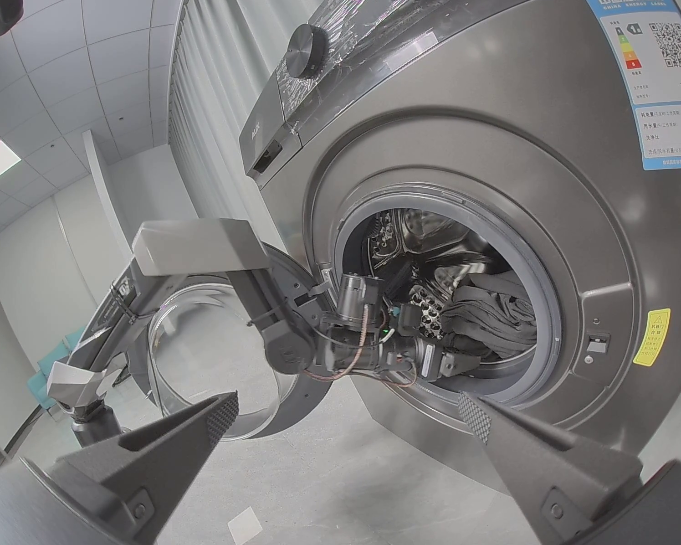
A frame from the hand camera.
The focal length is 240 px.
the spot at column 293, row 244 camera depth - 18 inches
the spot at column 414, row 103 vs the spot at column 326, row 189 closest - The spot at column 414, row 103
the spot at column 345, row 237 observed depth - 13 inches
the spot at column 445, row 161 depth estimate - 7 inches
d(the spot at column 385, row 81, the spot at column 345, row 237) - 8 inches
the spot at column 176, row 175-the spot at column 385, row 81 closer to camera - The spot at column 385, row 81
